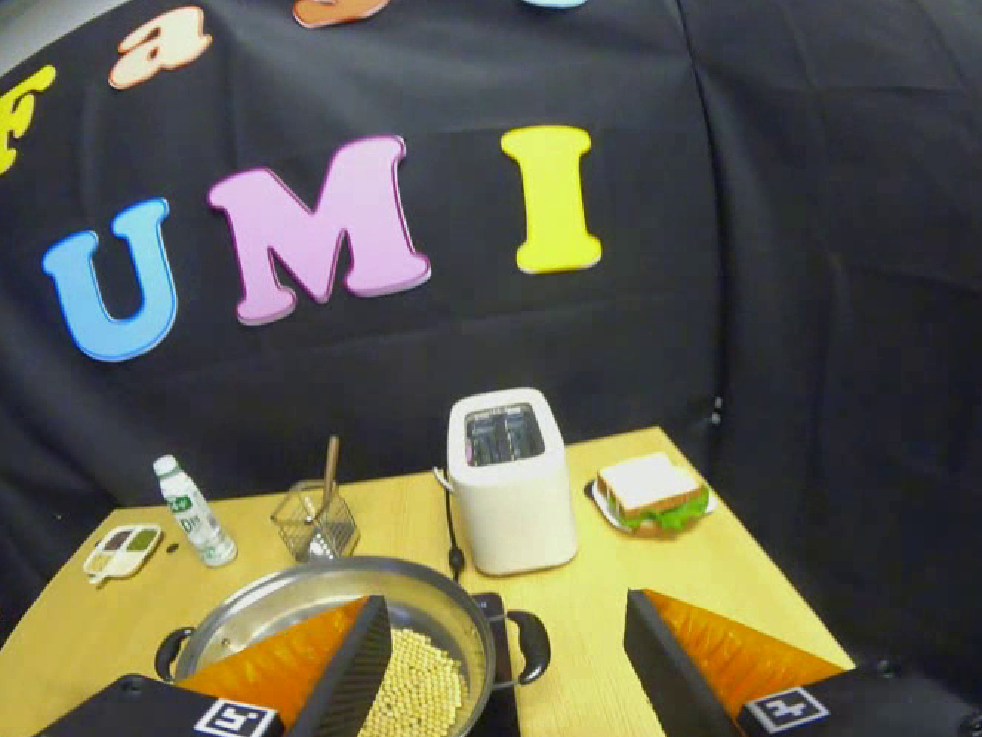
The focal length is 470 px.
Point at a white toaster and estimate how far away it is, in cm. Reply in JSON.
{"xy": [507, 466], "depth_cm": 49.3}
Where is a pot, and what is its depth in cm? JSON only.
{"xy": [428, 602], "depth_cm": 38.9}
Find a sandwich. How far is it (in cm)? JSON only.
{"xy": [652, 496], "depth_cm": 55.6}
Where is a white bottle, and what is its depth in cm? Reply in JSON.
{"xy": [184, 498], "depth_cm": 55.8}
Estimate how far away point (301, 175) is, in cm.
66.9
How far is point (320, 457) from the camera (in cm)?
90.1
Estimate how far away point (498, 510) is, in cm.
48.3
